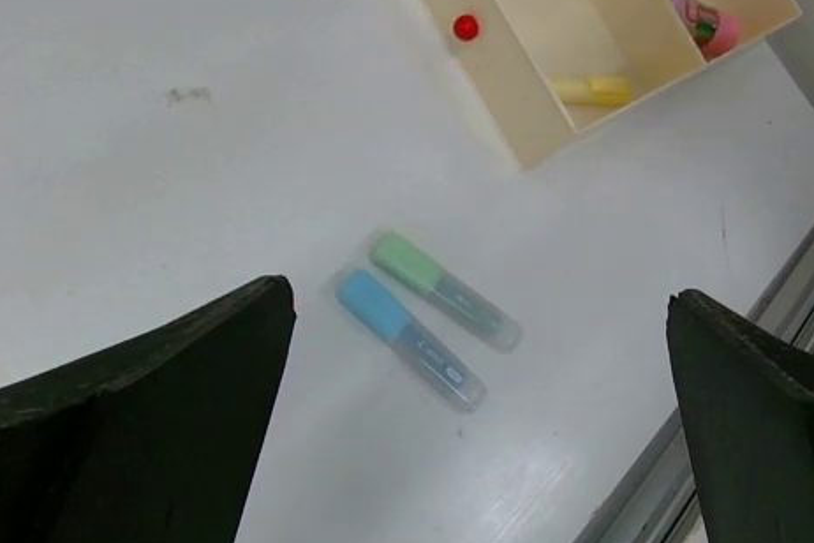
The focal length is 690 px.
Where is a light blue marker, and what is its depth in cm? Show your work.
Pixel: (360, 293)
Edge pixels: (345, 279), (480, 403)
Apparent span = √((480 − 345)² + (403 − 279)²) = 183 px
True span ≈ 12.1 cm
Distance = focal length × true span / apparent span = 690 × 12.1 / 183 = 45.6 cm
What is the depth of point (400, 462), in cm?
42.4
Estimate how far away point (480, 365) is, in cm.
46.9
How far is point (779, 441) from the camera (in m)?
0.088
